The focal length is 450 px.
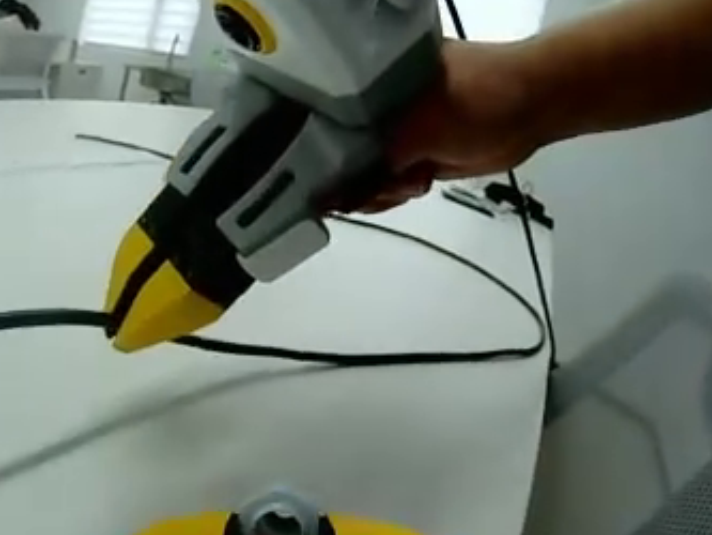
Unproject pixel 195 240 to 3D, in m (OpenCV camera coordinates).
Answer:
(-0.062, -0.011, 0.168)

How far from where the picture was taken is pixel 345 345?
0.317 m

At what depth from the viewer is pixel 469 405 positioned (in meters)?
0.303

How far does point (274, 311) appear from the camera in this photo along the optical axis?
0.325 m

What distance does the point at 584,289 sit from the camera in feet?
7.647

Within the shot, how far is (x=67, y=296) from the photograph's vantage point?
0.797ft

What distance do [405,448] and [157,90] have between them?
3.421 metres

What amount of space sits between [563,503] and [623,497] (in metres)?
0.044

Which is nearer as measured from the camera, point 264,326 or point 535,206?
point 264,326

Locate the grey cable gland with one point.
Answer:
(274, 518)

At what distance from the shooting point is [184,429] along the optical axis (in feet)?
0.622

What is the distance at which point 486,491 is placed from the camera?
22.6cm

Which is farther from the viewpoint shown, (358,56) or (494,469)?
(494,469)

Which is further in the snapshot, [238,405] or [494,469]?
[494,469]

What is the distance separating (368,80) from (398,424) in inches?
7.55

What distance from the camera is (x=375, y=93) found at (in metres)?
0.146

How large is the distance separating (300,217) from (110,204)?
0.337m

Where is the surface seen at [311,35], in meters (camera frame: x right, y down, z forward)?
(-0.011, -0.070, 0.124)
